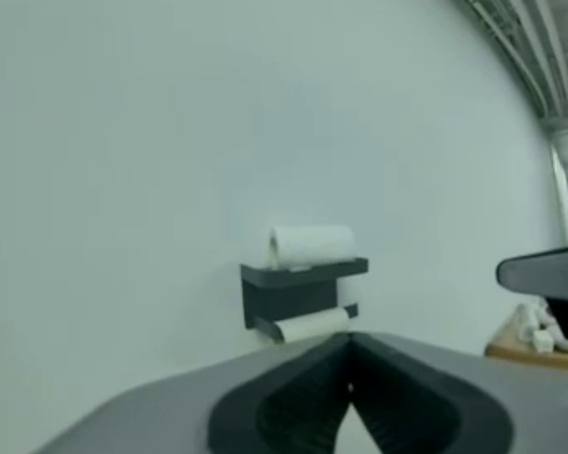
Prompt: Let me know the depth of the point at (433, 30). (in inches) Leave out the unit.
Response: 27

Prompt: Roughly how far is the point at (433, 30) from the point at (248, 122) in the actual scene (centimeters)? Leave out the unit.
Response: 92

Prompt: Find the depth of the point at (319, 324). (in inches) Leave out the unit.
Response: 12

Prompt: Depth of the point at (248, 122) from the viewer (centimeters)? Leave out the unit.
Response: 36

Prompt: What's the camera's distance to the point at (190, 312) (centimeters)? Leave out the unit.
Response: 32

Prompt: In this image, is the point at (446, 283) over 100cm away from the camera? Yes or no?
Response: no

